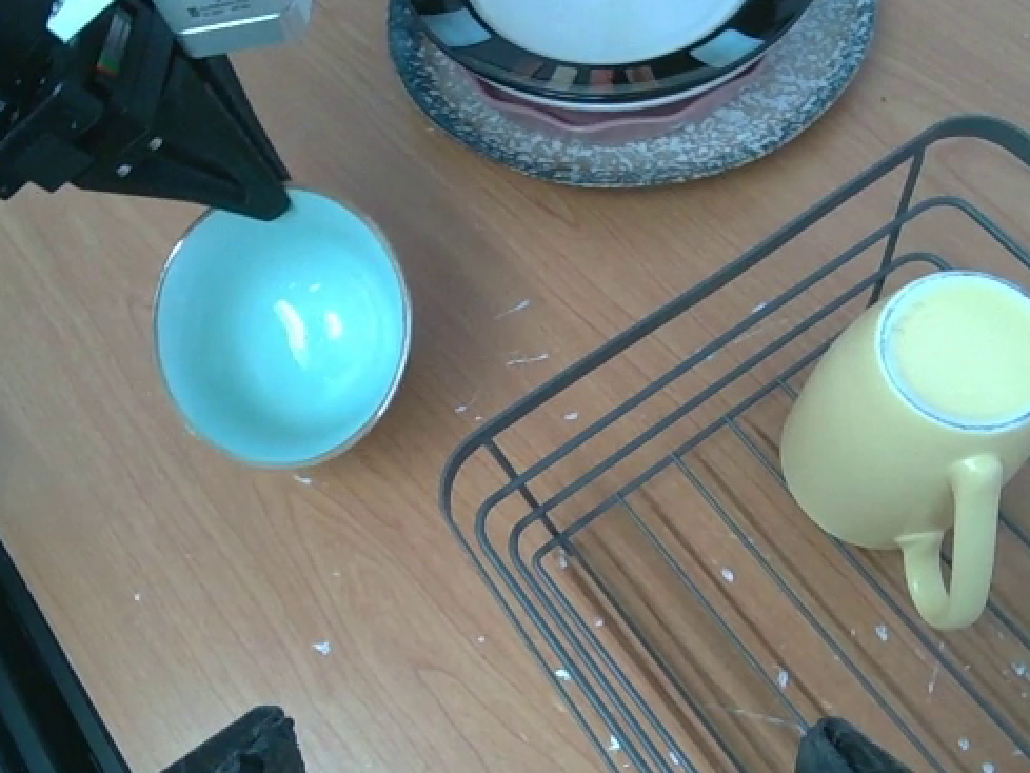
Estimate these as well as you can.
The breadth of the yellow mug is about 0.08 m.
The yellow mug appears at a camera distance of 0.25 m.
